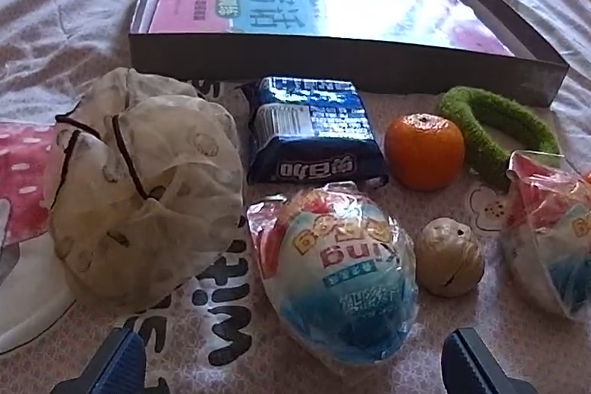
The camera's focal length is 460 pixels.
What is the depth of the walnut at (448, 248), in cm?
19.0
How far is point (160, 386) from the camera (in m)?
0.146
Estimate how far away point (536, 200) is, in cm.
17.8
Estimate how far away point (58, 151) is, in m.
0.158
